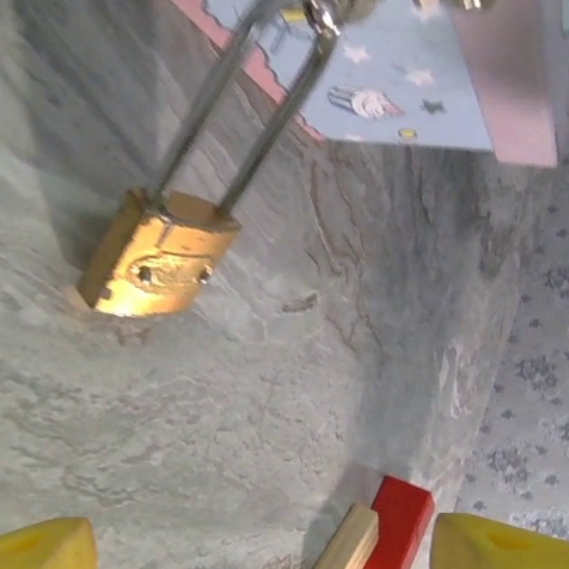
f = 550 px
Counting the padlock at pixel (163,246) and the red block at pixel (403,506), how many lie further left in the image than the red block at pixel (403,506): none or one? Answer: One
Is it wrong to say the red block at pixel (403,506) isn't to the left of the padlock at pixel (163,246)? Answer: No
